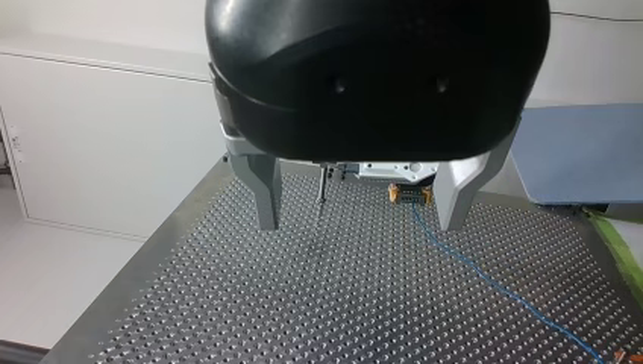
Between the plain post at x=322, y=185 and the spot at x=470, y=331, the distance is 16 inches.
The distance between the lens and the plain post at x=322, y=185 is 36 inches.
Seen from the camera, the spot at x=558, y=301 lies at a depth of 29 inches.
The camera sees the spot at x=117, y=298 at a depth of 25 inches.
